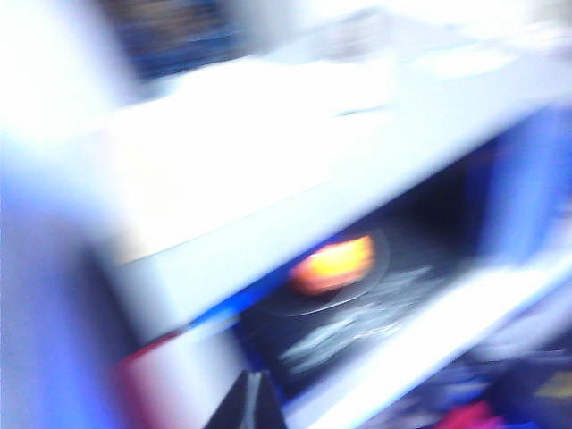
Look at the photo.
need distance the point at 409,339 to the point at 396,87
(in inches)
~11.6 in.
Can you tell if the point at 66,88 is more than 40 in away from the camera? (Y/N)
N.
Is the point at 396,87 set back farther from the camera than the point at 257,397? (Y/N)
Y.
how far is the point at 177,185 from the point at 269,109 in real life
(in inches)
~4.7 in.
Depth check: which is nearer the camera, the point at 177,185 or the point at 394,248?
The point at 177,185.
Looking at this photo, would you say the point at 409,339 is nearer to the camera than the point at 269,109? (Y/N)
N.
